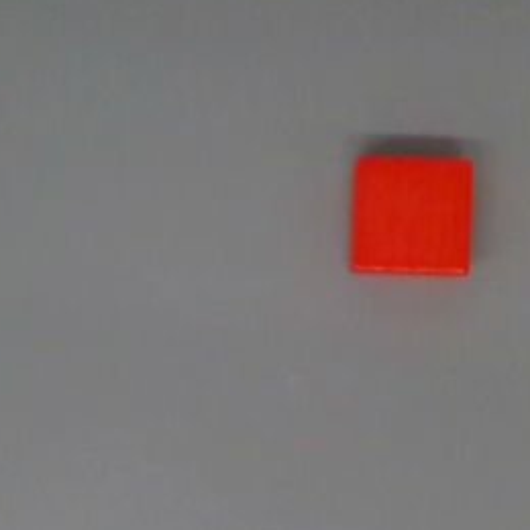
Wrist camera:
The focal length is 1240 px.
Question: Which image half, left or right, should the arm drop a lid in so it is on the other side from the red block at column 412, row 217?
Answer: left

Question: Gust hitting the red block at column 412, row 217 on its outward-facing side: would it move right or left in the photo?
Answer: left

